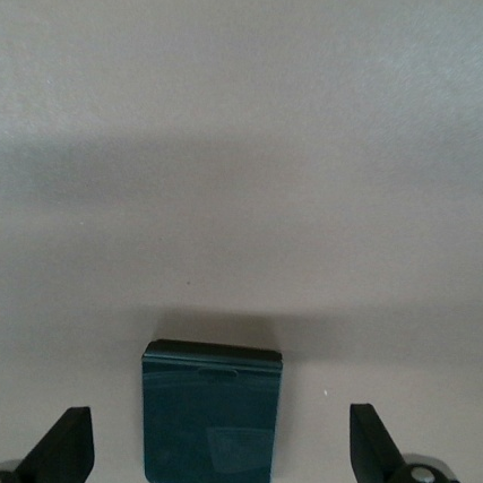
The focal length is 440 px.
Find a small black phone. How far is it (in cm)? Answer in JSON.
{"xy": [212, 416], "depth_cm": 22.3}
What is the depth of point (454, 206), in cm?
20.6
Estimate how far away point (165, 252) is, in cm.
22.3
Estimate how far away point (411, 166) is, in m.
0.20
